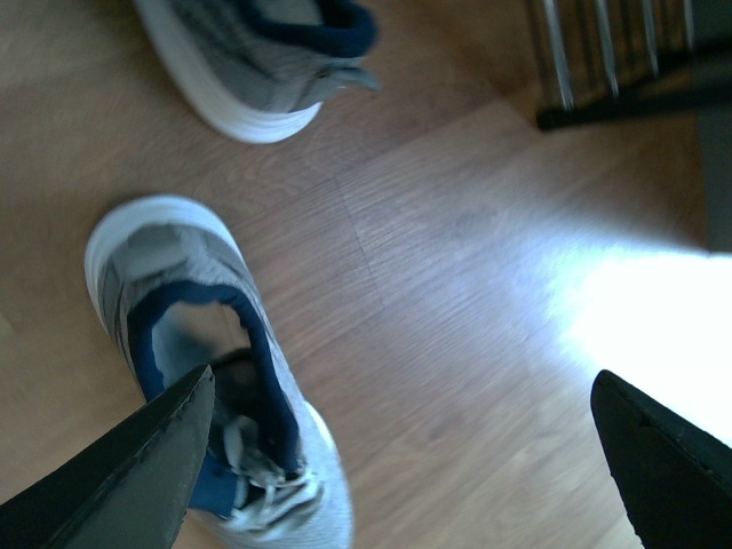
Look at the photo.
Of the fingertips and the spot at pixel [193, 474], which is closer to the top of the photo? The fingertips are nearer the top of the photo than the spot at pixel [193, 474].
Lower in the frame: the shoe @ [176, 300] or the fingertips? In the frame, the fingertips appear lower than the shoe @ [176, 300].
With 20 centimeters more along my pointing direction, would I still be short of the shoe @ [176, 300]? no
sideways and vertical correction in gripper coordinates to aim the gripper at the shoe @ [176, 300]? Move the gripper 9.0 centimeters to the left and 3.5 centimeters down.
